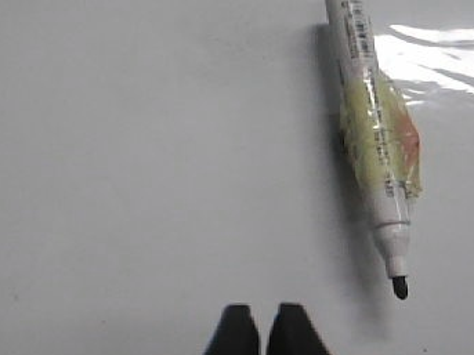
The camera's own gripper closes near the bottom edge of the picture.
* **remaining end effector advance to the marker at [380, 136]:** 0.137 m
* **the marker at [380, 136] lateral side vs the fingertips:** right
